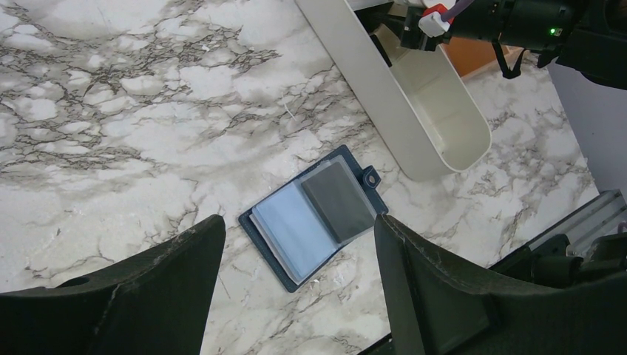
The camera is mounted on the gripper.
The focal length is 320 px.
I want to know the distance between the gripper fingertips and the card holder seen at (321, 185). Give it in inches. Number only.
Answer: 8.7
